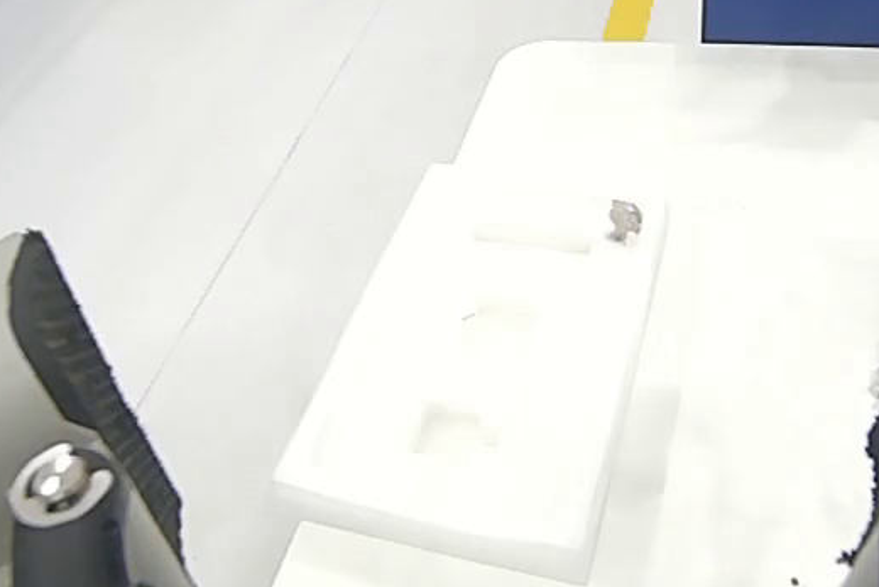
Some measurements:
I'm curious how wide the white foam tray at (462, 420) is. Measure in inches. 8
i need the depth for the white foam tray at (462, 420)
Measure in inches. 21
